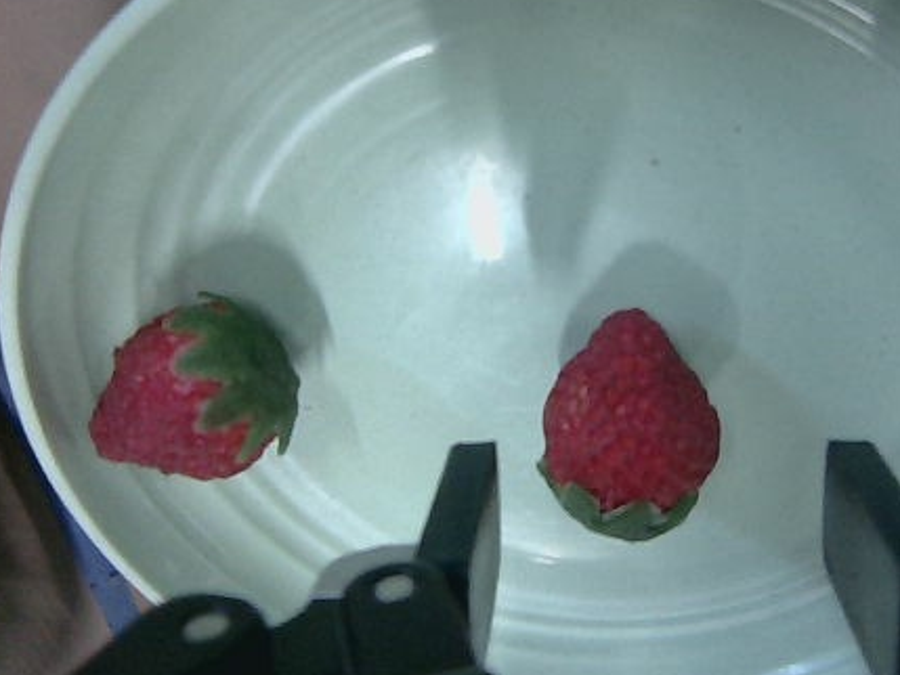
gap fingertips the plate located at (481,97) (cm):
6.9
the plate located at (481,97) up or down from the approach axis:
up
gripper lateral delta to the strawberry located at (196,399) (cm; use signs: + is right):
-7.7
